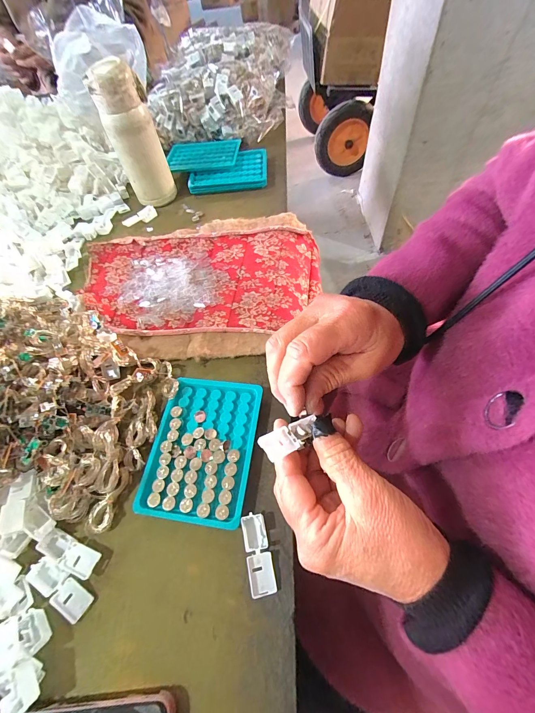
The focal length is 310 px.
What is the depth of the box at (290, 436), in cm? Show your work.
Opposite edges: (259, 447), (316, 417)
Real size ≈ 4.8 cm
Size in the image = √((316 − 259)² + (447 − 417)²) = 64 px
Depth = focal length × real size / size in the image = 310 × 4.8 / 64 = 23.2 cm
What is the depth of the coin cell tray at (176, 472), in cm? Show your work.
Opposite edges: (210, 380), (185, 522)
Real size ≈ 13.8 cm
Size in the image = √((210 − 185)² + (522 − 380)²) = 144 px
Depth = focal length × real size / size in the image = 310 × 13.8 / 144 = 29.7 cm
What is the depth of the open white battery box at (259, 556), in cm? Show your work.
Opposite edges: (251, 513), (264, 597)
Real size ≈ 6.9 cm
Size in the image = √((264 − 251)² + (597 − 513)²) = 85 px
Depth = focal length × real size / size in the image = 310 × 6.9 / 85 = 25.2 cm
